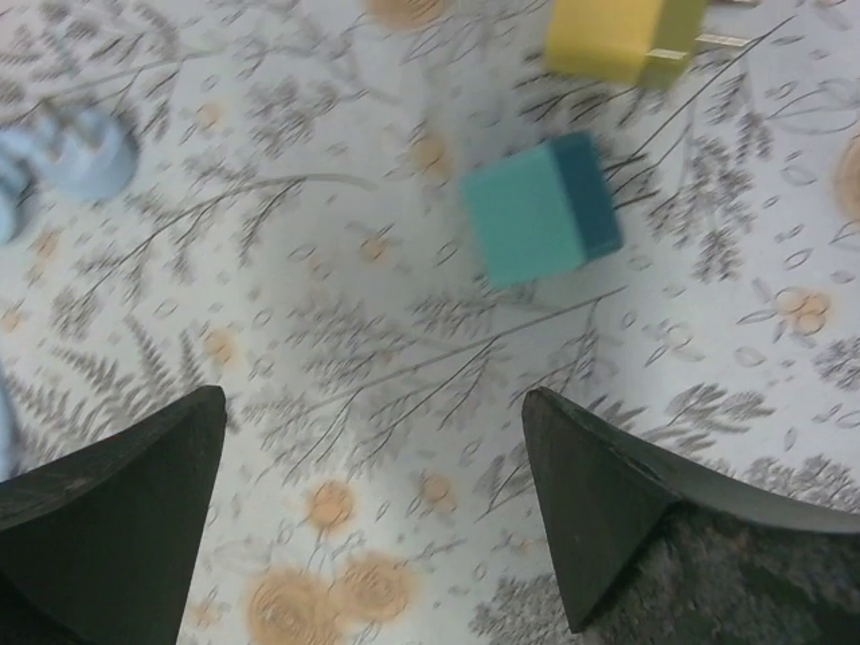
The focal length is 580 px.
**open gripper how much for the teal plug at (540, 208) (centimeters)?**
4.4 centimeters or so.

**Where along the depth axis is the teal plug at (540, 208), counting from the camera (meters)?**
0.187 meters.

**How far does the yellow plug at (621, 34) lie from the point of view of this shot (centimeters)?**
Approximately 17.7 centimeters.

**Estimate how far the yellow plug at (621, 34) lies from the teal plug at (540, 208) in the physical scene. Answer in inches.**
Somewhere around 2.3 inches.

